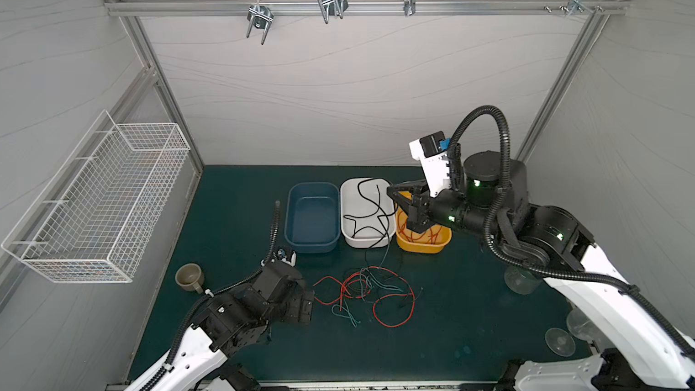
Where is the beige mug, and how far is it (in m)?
(189, 277), 0.930 m
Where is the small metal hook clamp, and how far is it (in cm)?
(409, 7), 79.3 cm
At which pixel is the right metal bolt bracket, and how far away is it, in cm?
(576, 2), 78.0 cm
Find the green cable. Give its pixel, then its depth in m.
(364, 325), 0.868 m
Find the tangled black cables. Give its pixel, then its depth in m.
(339, 330), 0.862 m
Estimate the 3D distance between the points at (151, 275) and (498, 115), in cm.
98.7
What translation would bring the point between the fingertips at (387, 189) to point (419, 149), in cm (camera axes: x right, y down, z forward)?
3.7, -5.9, -9.1
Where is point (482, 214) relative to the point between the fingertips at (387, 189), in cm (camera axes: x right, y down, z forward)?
10.2, 3.6, -16.7
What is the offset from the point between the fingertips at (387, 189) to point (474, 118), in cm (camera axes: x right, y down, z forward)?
8.5, -8.3, -18.1
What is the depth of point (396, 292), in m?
0.929
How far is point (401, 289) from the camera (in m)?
0.924
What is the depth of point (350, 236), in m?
0.991
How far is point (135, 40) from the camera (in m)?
0.869
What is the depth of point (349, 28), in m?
0.873
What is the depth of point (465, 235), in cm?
47.3
